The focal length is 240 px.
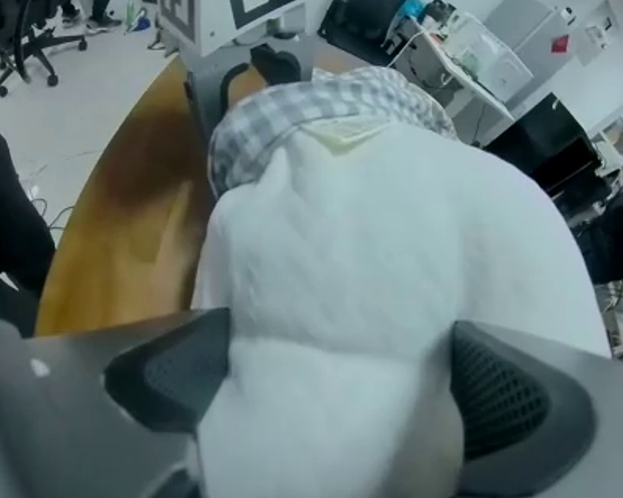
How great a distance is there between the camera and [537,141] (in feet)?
2.87

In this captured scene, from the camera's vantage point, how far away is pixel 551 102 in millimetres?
762

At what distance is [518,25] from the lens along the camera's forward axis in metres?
0.82

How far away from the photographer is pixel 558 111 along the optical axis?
743 millimetres

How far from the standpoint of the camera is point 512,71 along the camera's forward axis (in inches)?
30.33
